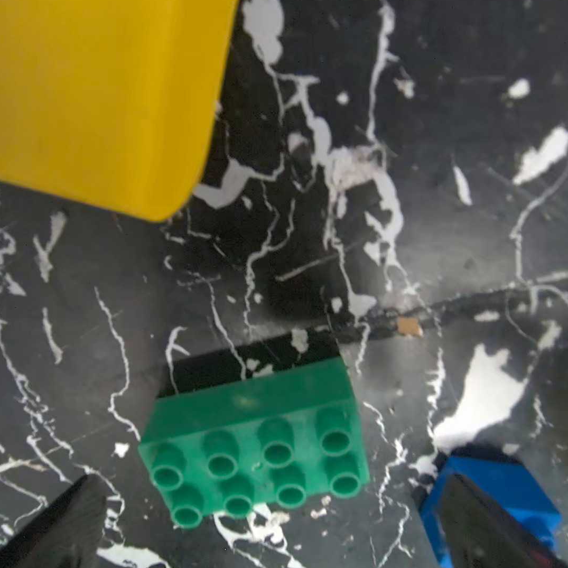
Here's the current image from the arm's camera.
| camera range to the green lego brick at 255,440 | 10 cm |
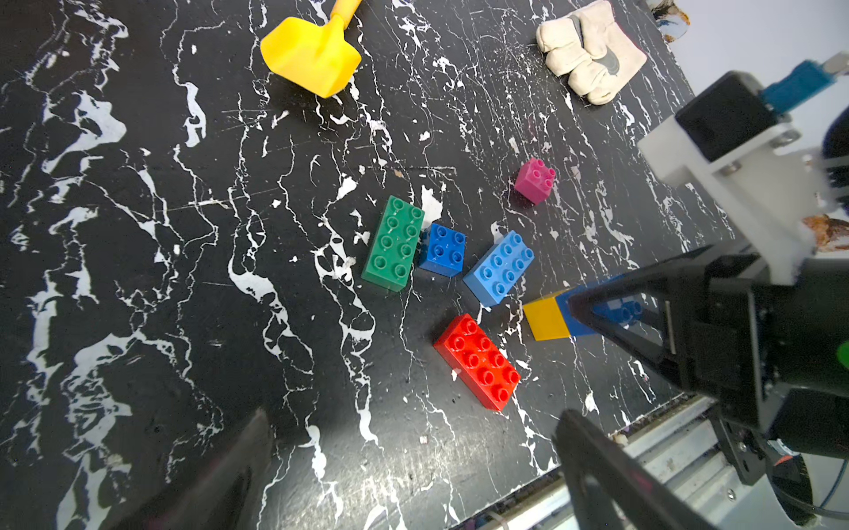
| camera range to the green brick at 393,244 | 22 cm |
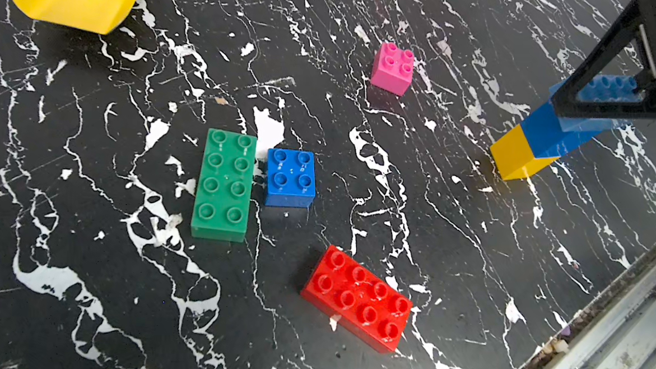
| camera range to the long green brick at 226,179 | 23 cm |
